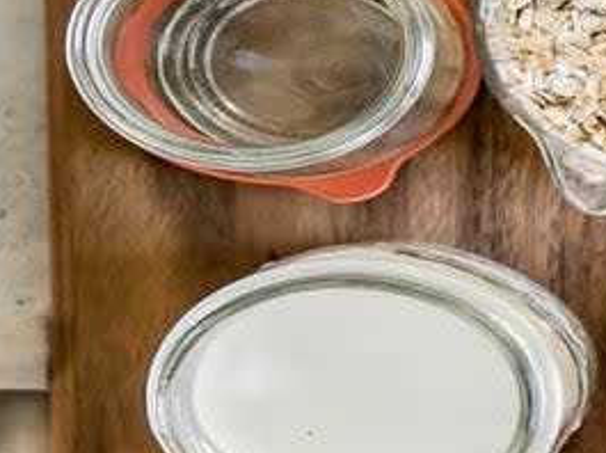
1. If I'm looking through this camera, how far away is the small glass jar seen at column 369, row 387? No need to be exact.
64cm.
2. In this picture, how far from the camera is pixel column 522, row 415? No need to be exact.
64cm.
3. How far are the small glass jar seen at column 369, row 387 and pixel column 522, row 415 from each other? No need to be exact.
3cm.
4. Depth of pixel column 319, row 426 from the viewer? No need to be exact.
64cm.
